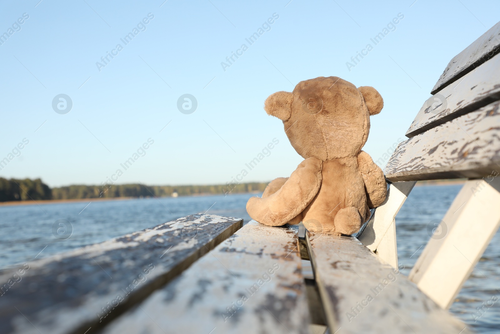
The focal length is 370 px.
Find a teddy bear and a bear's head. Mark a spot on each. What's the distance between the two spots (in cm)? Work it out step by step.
Teddy bear: pixel (326, 157), depth ≈ 59.3 cm
Bear's head: pixel (326, 116), depth ≈ 58.3 cm
Difference across the image ≈ 6.5 cm
Depth difference = 59.3 − 58.3 = 1.0 cm
Straight-line distance = √(difference across the image² + depth difference²) = √(6.5² + 1.0²) = 6.6 cm
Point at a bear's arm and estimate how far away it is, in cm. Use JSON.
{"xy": [288, 195], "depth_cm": 58.1}
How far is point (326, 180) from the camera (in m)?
0.59
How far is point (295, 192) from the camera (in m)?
0.58
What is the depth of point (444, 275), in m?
0.30
